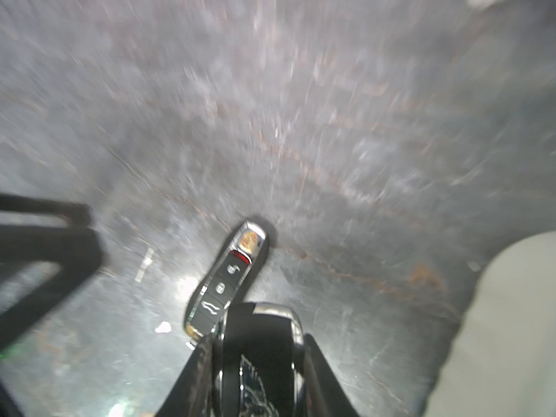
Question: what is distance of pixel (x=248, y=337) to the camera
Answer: Roughly 8.0 cm from the viewpoint.

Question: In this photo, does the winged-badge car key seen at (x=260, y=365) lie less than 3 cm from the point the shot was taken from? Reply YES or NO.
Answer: NO.

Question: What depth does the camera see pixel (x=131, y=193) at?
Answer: 16.9 cm or so.

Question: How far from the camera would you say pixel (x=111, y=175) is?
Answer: About 17.2 cm from the camera.

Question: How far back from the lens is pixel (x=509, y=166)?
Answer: Somewhere near 14.2 cm.

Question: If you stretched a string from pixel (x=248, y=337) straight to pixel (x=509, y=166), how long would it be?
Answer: Approximately 16.4 cm.

